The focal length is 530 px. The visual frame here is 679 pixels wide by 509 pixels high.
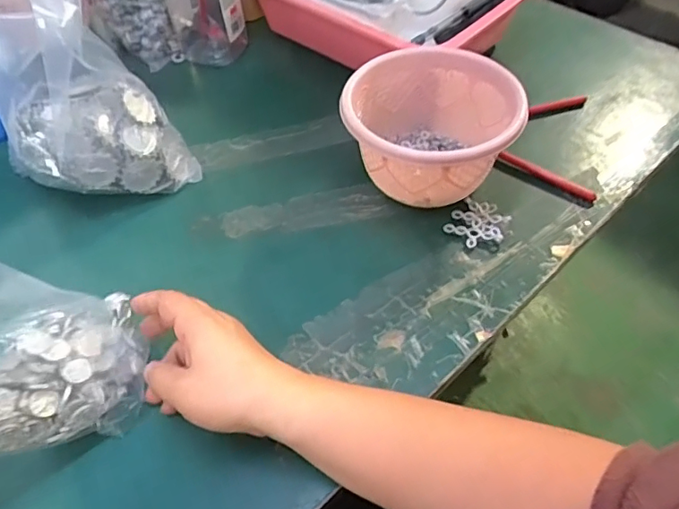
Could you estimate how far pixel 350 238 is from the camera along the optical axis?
45.9cm

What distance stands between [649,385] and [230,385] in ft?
3.638

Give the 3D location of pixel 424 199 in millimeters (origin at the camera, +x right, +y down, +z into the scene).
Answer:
(71, -46, 446)

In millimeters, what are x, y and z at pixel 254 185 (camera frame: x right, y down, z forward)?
(-82, -67, 510)

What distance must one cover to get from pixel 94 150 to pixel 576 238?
41.1cm

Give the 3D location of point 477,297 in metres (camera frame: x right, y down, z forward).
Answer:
(0.107, 0.034, 0.414)

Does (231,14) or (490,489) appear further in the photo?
(231,14)

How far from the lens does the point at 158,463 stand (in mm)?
348

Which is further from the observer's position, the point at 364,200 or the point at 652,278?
the point at 652,278

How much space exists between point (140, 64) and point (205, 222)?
28.1cm

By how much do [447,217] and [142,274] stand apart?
266mm

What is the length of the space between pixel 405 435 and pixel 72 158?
0.346 metres

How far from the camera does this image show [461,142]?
503 mm

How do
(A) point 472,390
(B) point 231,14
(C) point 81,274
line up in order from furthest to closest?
1. (A) point 472,390
2. (B) point 231,14
3. (C) point 81,274

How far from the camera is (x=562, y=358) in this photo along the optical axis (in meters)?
1.149

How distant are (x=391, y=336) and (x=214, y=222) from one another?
195mm

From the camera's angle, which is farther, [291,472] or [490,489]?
[291,472]

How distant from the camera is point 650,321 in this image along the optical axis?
1.137m

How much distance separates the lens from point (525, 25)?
66.9 centimetres

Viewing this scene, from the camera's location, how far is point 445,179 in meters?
0.421

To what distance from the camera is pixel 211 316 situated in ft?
1.105

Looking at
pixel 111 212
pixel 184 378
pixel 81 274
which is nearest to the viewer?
pixel 184 378

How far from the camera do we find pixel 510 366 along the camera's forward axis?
1119mm
